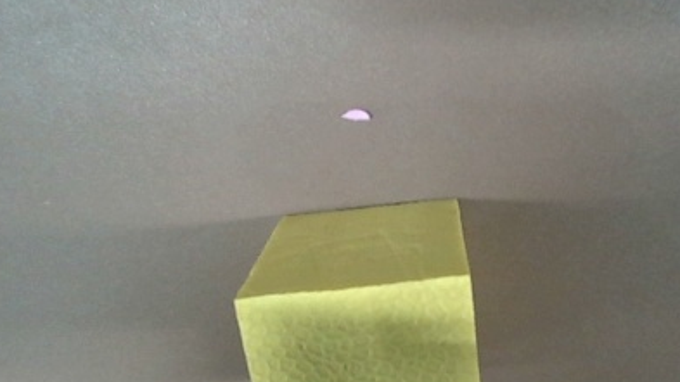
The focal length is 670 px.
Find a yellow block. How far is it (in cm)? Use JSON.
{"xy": [367, 344], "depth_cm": 17.3}
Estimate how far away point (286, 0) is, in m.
0.209
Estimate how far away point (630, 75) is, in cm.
21.9
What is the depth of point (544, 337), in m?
0.245
